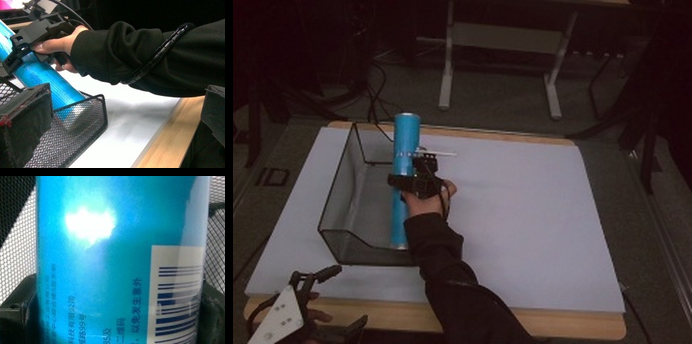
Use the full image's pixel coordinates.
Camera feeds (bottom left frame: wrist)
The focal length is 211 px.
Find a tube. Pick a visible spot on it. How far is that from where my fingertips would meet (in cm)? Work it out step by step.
Where the fingertips would meet: pixel (105, 289), depth ≈ 11.2 cm
Tube: pixel (111, 258), depth ≈ 5.7 cm
Forward = object depth - fingertip depth = 5.7 - 11.2 = -5.5 cm
Right of the fingertips ≈ -0.3 cm
Down from the fingertips ≈ -1.2 cm
Distance = sqrt(forward^2 + right^2 + down^2) = sqrt((-5.5)^2 + (-0.3)^2 + (-1.2)^2) = 5.6 cm
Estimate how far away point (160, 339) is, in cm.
6.2
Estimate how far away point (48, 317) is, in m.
0.068
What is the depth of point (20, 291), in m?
0.080
